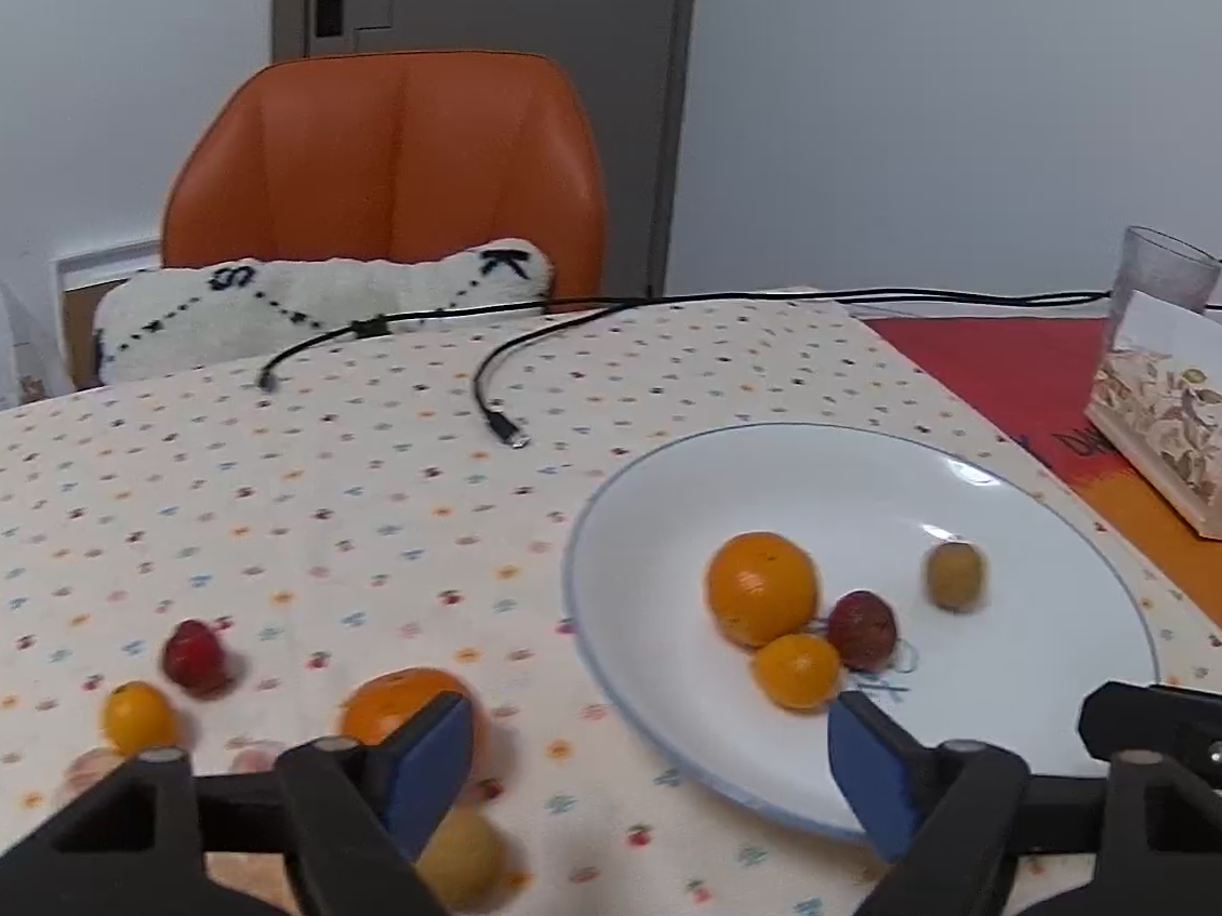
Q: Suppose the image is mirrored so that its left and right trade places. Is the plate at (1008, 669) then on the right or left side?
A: Left.
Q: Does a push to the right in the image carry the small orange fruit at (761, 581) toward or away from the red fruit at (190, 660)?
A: Away from.
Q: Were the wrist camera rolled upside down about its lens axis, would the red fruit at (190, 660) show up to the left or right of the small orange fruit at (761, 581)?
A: Right.
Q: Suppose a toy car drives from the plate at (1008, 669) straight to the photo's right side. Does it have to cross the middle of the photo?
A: No.
